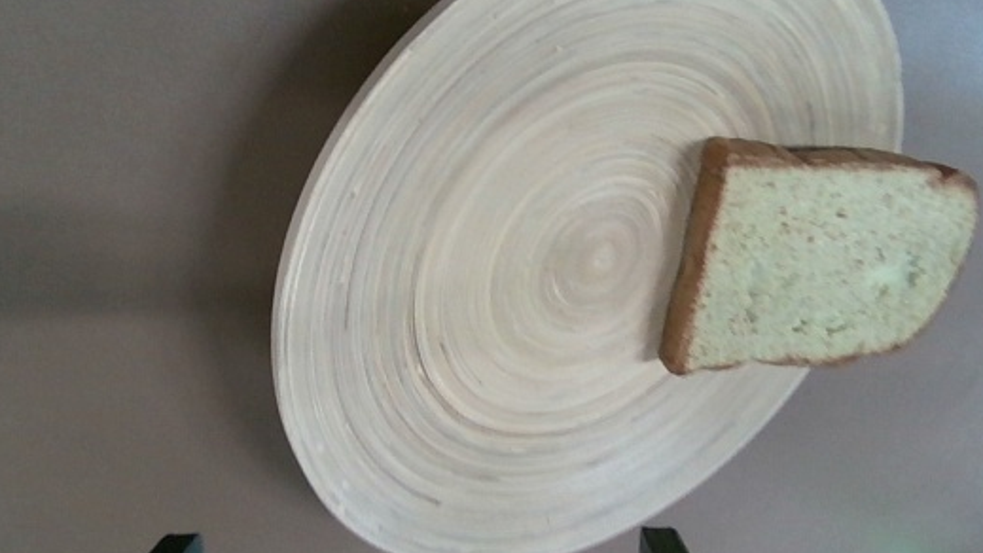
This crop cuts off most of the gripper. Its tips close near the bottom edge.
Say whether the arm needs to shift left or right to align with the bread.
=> right
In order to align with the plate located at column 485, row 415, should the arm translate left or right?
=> right
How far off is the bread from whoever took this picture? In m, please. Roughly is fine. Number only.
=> 0.34
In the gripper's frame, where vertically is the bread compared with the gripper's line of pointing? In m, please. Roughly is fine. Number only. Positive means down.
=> -0.05
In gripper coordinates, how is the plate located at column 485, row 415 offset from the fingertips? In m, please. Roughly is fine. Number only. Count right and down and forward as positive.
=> [0.02, 0.02, 0.17]
